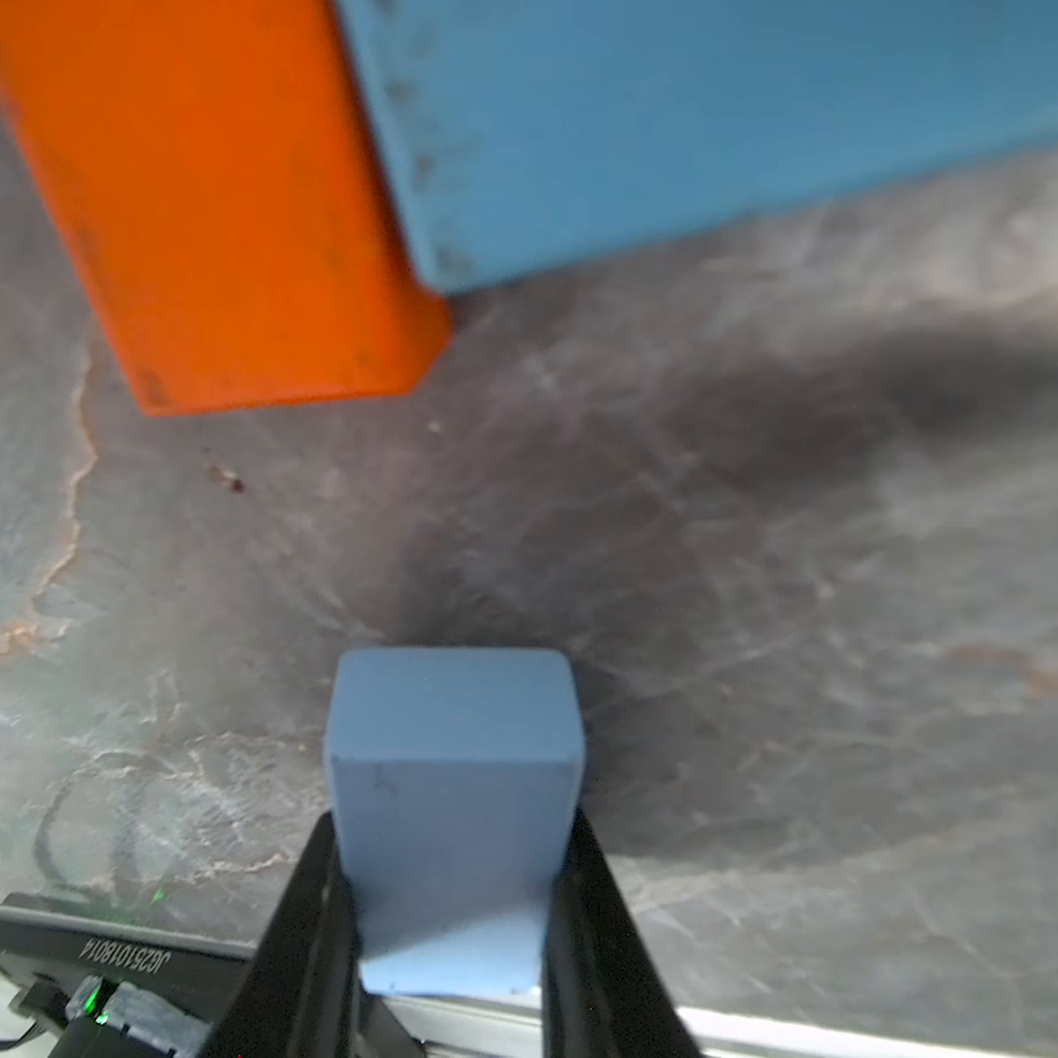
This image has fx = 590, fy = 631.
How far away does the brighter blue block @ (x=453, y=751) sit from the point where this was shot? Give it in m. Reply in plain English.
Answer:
From the lens, the brighter blue block @ (x=453, y=751) is about 0.066 m away.
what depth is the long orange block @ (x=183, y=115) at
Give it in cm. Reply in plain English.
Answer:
The distance from the camera to the long orange block @ (x=183, y=115) is 4.0 cm.
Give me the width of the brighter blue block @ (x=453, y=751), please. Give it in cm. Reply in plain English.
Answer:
A grasp on the brighter blue block @ (x=453, y=751) requires a jaw opening of about 2.8 cm.
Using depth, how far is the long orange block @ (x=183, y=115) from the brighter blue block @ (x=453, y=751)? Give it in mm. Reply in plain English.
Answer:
In the real scene, the long orange block @ (x=183, y=115) and the brighter blue block @ (x=453, y=751) are separated by 59 mm, point to point.
